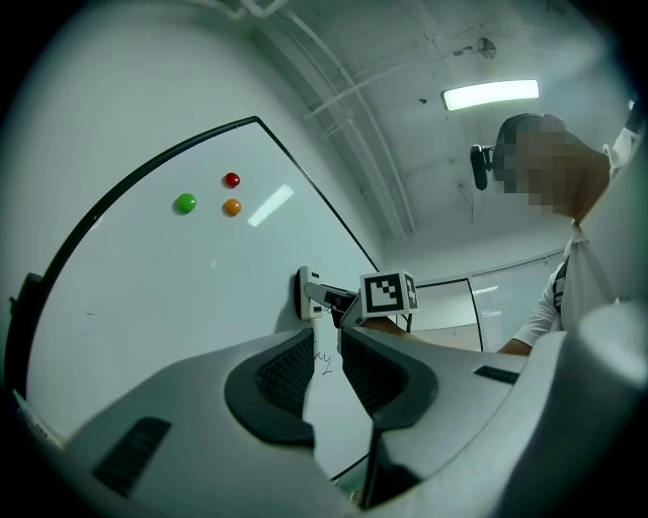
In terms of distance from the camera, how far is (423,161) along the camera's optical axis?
6.077 ft

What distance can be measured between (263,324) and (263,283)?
0.074 m

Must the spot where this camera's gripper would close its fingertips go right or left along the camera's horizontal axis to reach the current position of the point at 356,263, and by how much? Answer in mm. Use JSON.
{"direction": "right", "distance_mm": 115}

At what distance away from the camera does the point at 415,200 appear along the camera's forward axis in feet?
7.901

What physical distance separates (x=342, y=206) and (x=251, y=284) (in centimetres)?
151.9

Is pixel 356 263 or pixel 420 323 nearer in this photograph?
pixel 356 263

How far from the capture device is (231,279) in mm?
225

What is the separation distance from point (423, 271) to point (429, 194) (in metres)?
1.331

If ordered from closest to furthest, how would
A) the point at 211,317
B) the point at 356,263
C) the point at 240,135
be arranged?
the point at 211,317 < the point at 240,135 < the point at 356,263

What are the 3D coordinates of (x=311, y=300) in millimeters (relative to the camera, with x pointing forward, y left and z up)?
(306, 32, -92)

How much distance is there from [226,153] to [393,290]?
0.408m

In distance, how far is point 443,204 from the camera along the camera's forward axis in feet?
7.550

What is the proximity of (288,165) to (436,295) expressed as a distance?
2592 millimetres

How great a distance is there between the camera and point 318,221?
46.6cm

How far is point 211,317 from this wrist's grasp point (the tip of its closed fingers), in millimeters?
197

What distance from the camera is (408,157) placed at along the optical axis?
1.877m

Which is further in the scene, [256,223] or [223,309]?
[256,223]

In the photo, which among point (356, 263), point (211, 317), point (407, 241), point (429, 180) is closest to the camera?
point (211, 317)

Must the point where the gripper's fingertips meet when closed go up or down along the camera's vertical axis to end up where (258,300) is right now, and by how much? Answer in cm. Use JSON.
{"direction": "down", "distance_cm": 2.7}

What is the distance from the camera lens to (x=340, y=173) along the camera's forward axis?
1816mm

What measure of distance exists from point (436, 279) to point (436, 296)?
272 mm

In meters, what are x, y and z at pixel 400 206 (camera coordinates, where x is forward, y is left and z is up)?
(2.507, -1.313, 0.889)

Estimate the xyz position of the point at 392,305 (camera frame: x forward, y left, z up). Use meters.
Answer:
(0.193, -0.089, -0.066)

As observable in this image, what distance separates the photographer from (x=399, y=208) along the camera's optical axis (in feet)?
8.354

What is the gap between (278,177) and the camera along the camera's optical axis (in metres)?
0.368

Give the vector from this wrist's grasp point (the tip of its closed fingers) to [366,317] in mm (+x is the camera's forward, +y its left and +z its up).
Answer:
(93, -47, -32)

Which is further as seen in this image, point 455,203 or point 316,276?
point 455,203
